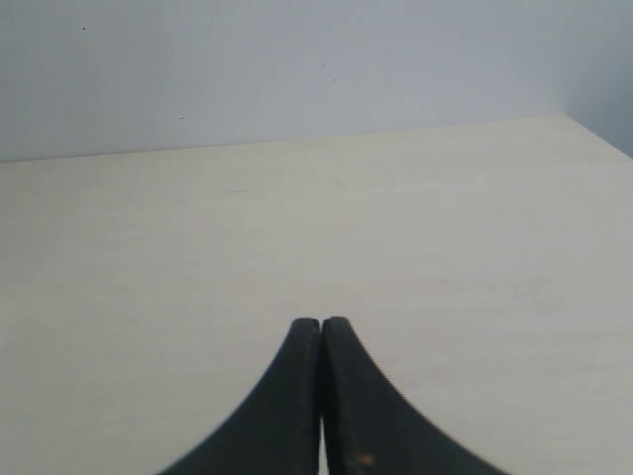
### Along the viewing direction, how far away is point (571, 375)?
Approx. 33.1 centimeters

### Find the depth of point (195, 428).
Approx. 31.3 centimeters

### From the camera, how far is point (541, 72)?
Approx. 66.4 centimeters

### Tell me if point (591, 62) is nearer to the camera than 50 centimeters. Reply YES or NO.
NO

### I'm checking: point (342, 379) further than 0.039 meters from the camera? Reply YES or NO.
YES

